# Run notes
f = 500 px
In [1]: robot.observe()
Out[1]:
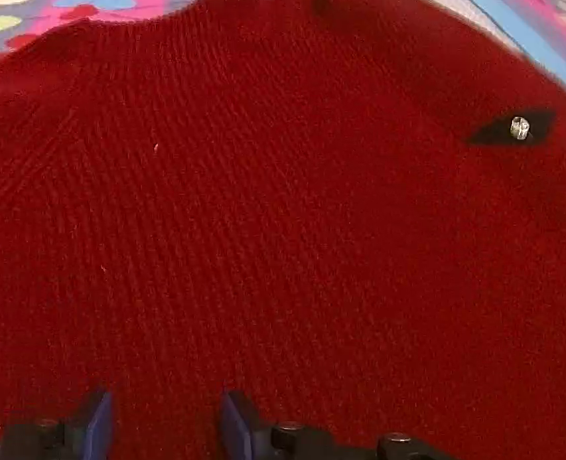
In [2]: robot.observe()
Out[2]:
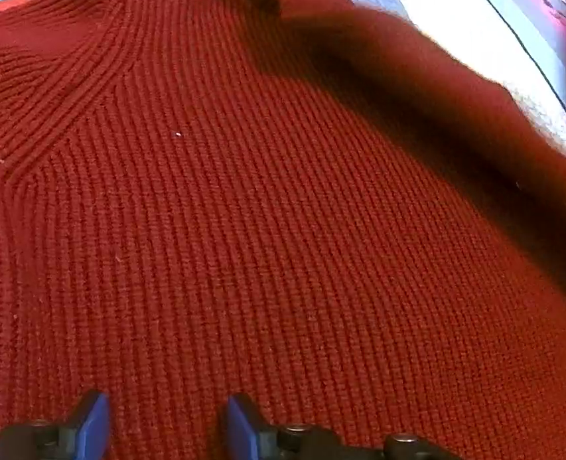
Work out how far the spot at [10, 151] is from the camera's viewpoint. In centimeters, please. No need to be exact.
18 centimetres

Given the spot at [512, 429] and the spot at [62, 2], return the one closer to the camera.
the spot at [512, 429]

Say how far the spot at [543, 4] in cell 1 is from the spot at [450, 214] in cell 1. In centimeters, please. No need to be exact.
84 centimetres

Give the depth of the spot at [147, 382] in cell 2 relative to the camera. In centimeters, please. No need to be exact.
14 centimetres

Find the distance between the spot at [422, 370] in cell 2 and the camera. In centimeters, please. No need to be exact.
18 centimetres

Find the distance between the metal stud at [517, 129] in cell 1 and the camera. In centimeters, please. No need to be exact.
29 centimetres

